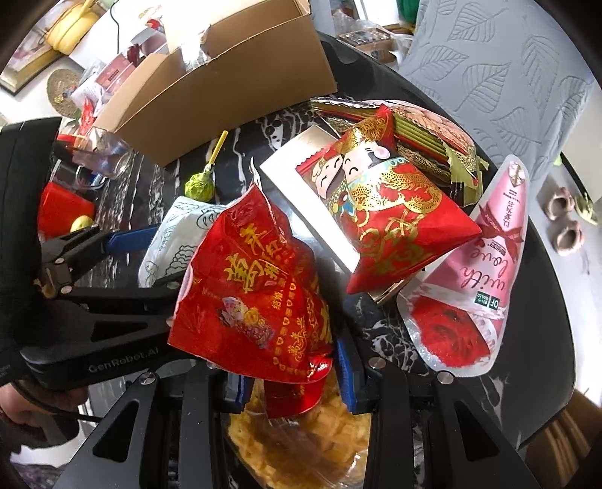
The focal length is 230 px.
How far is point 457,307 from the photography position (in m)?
0.095

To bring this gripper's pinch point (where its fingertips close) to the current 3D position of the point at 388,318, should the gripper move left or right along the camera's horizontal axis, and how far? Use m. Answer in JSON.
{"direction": "right", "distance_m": 0.049}

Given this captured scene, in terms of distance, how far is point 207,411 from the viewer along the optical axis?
0.053m

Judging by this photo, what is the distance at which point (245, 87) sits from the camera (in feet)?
0.524

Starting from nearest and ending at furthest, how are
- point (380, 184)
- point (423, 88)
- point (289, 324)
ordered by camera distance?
point (380, 184)
point (289, 324)
point (423, 88)

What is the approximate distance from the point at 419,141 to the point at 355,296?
0.087 m

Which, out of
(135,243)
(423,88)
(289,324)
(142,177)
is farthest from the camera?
(423,88)

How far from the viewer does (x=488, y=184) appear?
0.364 ft

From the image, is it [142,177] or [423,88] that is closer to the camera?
[142,177]

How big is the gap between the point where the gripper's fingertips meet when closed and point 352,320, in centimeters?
3.1

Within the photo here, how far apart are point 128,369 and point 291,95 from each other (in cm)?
23.3

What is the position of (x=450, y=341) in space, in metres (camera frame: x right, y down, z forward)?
(0.079, 0.043, 0.094)

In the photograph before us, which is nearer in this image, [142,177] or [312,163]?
[312,163]

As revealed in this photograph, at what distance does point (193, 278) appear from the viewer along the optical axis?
6.5cm

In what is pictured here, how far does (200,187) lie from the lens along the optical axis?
0.170 m

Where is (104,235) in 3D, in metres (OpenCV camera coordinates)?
(-0.143, -0.016, 0.128)

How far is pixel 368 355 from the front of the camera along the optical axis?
8.3cm

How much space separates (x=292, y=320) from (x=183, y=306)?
4.1 centimetres

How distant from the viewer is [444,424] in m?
0.043

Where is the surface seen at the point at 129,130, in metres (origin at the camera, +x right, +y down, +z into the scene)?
(-0.177, -0.134, 0.171)

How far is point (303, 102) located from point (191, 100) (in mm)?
106

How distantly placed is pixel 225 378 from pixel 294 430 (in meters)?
0.068

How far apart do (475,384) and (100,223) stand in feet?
1.698

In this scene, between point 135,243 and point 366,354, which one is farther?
point 135,243

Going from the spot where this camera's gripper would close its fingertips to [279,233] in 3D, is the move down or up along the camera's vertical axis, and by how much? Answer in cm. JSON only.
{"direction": "up", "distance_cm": 4.6}

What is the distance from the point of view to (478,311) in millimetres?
89

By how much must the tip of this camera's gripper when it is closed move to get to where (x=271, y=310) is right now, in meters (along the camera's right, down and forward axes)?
(-0.010, -0.017, -0.047)
